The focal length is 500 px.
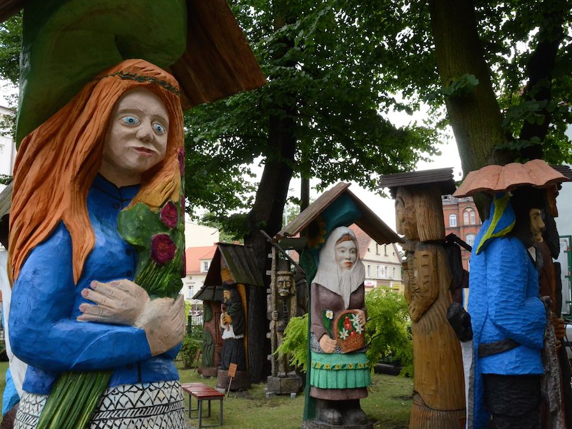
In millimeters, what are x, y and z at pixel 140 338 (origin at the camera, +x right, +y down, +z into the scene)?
(-592, 506, 2036)

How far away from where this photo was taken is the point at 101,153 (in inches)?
87.5

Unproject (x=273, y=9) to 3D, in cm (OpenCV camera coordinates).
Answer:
(-24, -397, 974)

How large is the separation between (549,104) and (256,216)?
7.08 meters

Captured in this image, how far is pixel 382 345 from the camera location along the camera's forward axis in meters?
7.80

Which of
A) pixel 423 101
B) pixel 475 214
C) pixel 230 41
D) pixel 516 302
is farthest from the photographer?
pixel 475 214

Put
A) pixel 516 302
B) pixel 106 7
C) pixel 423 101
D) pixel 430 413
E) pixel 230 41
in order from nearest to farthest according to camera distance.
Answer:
pixel 106 7
pixel 230 41
pixel 516 302
pixel 430 413
pixel 423 101

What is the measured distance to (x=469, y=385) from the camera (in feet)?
13.1

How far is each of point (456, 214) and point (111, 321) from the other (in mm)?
36531

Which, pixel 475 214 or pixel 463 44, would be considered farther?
pixel 475 214

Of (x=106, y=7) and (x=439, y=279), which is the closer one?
(x=106, y=7)

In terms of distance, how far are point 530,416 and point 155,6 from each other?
12.0 feet

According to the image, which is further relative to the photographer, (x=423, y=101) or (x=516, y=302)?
(x=423, y=101)

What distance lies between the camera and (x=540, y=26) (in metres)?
6.18

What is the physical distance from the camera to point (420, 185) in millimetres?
5859

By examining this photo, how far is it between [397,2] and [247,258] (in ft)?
19.9

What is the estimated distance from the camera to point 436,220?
5.80 metres

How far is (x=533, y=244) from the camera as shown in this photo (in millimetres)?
4121

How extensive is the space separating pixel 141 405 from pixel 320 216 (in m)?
4.90

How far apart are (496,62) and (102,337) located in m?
8.42

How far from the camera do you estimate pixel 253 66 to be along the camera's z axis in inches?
117

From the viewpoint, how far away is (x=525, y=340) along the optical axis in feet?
12.3

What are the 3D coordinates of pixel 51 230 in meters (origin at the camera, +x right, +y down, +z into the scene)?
(-0.96, 0.06, 2.04)
